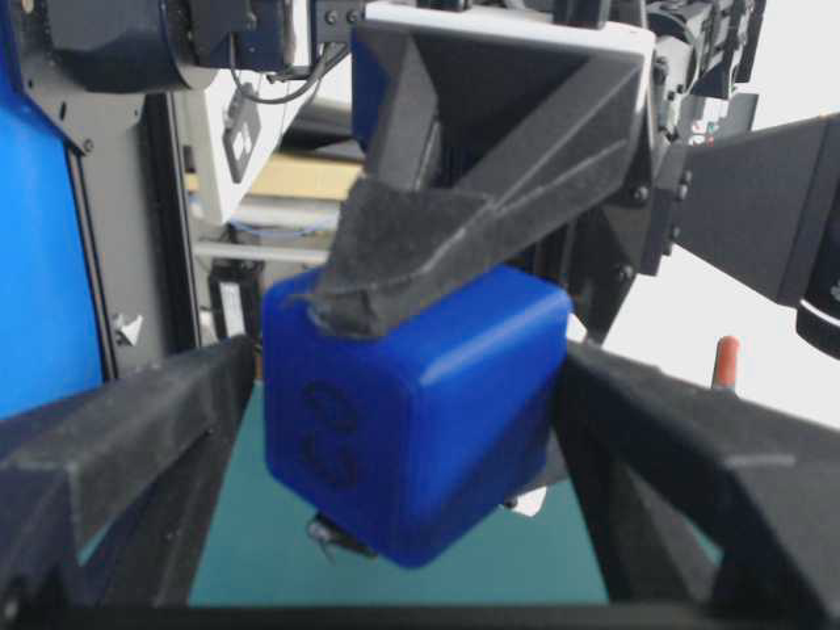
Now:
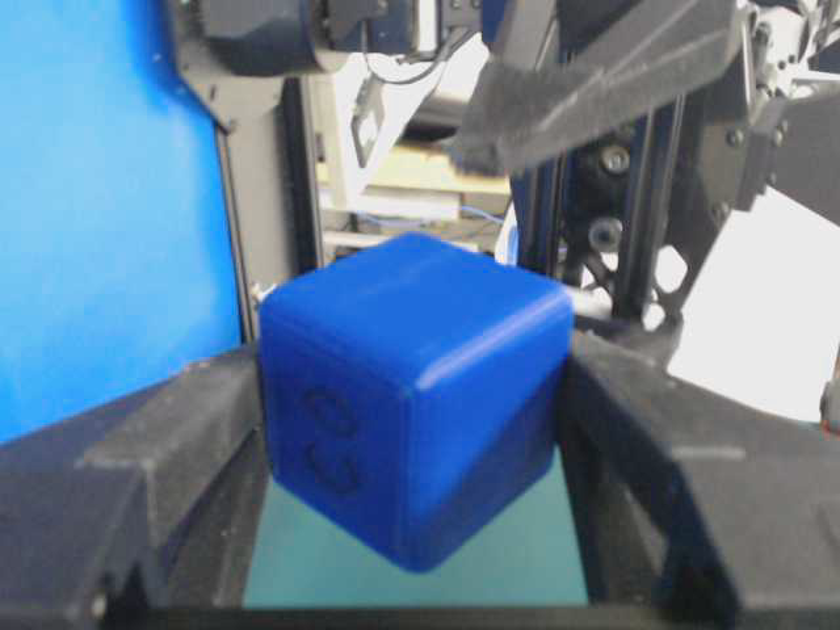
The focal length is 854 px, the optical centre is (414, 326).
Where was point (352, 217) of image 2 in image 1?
[229, 226]
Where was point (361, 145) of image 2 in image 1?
[235, 157]
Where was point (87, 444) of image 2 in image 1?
on the gripper
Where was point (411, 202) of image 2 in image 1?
[290, 211]
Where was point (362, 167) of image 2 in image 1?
[237, 181]
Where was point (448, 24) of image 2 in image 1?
[323, 39]
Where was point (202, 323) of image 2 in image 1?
[57, 361]
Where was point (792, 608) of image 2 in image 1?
on the gripper
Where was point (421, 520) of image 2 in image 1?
moved
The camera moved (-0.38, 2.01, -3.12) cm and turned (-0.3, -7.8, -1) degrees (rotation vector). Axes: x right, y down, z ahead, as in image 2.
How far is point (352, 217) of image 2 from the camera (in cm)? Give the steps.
Same point in image 1: (229, 226)
Lens distortion: small
Without the rotation = (229, 226) rotated by (0.3, 7.8, 1) degrees = (350, 221)
Parallax in y = 221 - 217 = 4 px, too small to triangulate
Depth: about 273.1 cm
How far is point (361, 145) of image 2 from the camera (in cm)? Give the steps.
Same point in image 1: (235, 157)
Lens distortion: small
Without the rotation = (235, 157) rotated by (0.3, 7.8, 1) degrees = (357, 153)
Parallax in y = 153 - 145 = 8 px, too small to triangulate
Depth: about 108.7 cm
